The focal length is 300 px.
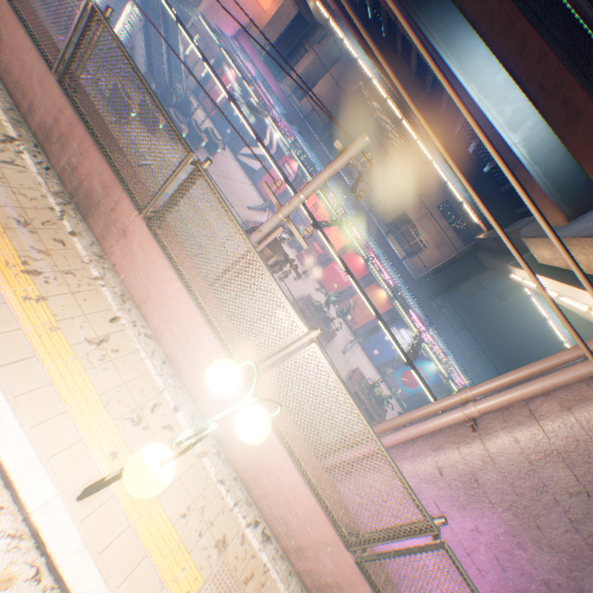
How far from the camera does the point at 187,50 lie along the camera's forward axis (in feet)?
84.2

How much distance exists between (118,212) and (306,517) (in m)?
4.92

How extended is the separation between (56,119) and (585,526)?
31.2 ft

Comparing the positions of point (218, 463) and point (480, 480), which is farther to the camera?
point (480, 480)

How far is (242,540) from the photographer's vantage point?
384cm

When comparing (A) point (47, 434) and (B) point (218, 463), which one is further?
(B) point (218, 463)

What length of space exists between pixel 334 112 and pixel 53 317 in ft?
168

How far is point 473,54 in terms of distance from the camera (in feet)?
36.4

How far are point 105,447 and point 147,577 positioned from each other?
4.35 ft

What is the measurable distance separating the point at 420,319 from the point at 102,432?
17723mm

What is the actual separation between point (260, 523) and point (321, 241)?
80.5ft

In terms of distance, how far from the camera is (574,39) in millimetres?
6180

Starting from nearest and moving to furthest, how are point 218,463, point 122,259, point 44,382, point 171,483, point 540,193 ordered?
point 44,382, point 171,483, point 218,463, point 122,259, point 540,193

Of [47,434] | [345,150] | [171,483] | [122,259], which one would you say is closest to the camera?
[47,434]

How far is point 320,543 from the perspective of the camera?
12.6 ft

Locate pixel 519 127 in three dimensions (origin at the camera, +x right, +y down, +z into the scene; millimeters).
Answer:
(8232, -6247, 10953)

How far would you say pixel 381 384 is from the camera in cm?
2627

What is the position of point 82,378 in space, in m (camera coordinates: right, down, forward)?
(-2.49, 0.96, 3.45)

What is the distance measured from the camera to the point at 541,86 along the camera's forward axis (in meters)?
7.34

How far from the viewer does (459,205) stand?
39.9 meters

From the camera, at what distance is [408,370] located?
1017 inches

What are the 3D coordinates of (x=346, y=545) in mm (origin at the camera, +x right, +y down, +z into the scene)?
(605, 3037, 3619)

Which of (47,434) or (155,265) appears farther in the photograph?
(155,265)
